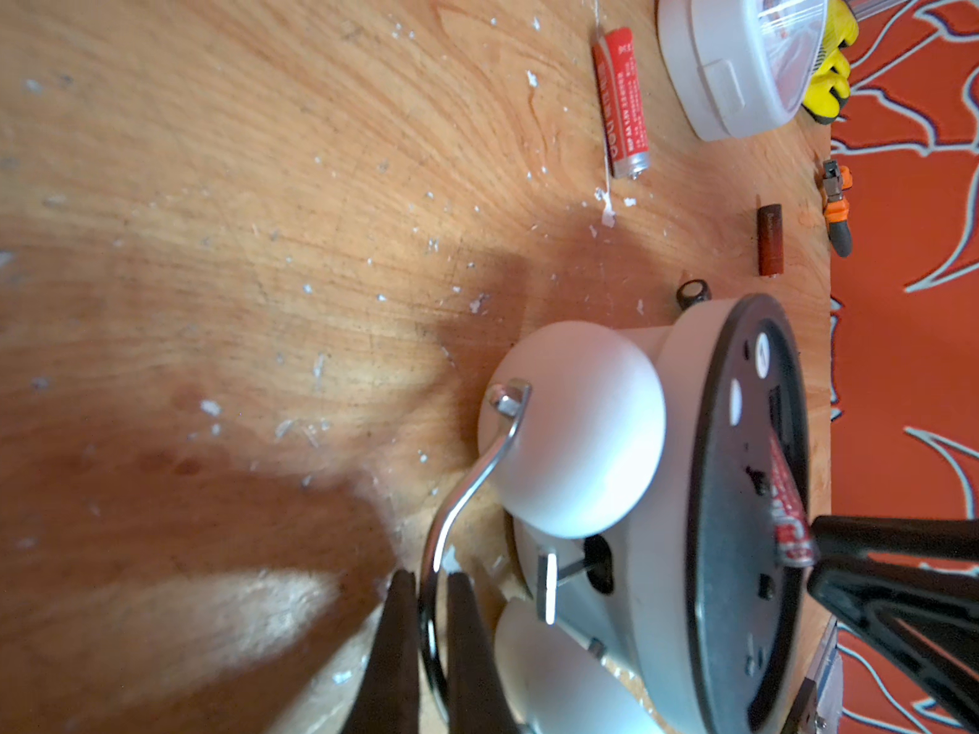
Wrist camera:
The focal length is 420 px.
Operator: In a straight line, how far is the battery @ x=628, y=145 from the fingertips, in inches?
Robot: 6.3 in
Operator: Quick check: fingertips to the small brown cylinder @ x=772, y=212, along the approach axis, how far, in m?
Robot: 0.251 m
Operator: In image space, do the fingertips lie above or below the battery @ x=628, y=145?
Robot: Below
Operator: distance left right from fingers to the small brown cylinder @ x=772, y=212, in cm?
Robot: Right: 23.8 cm
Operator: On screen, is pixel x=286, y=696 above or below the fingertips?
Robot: Below
